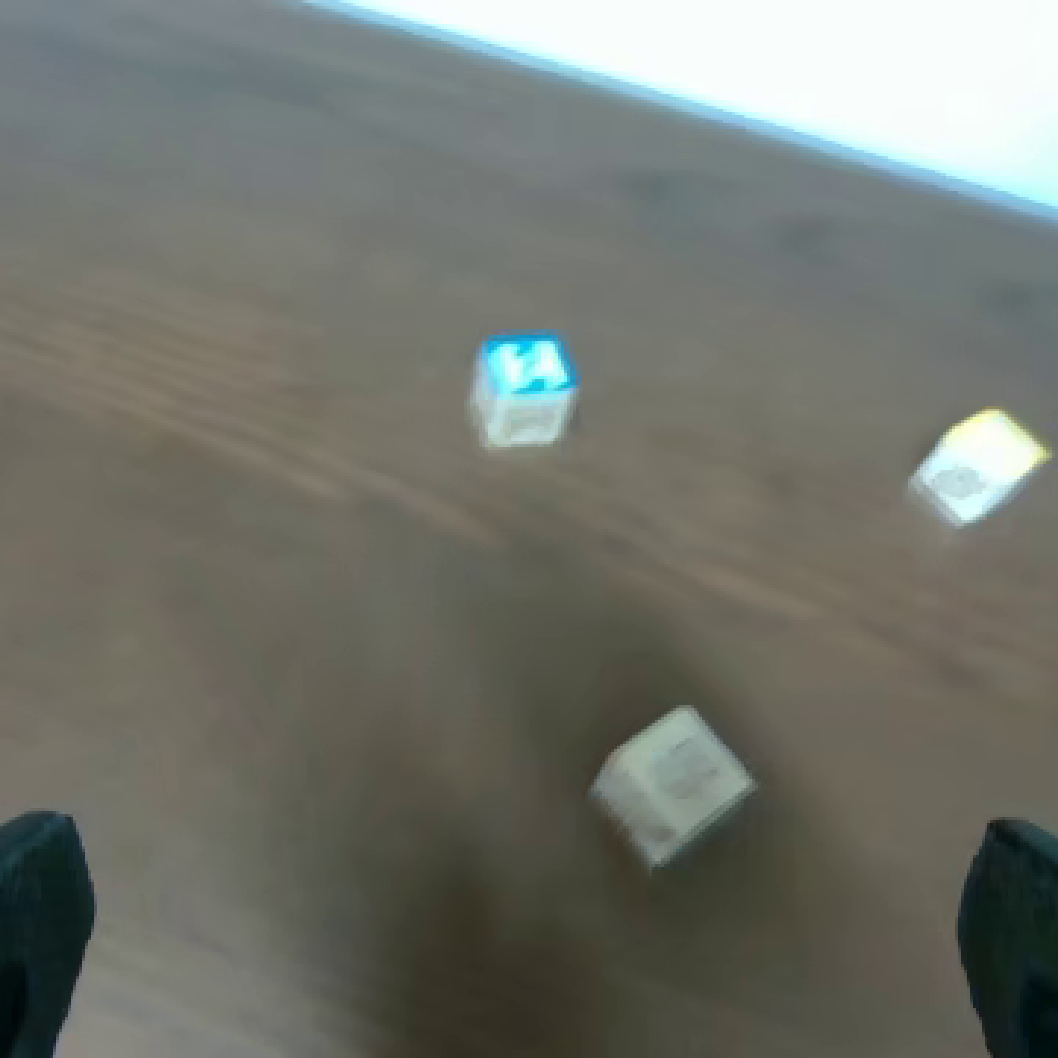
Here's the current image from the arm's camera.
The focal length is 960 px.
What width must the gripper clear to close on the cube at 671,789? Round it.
4 centimeters
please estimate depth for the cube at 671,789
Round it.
27 centimeters
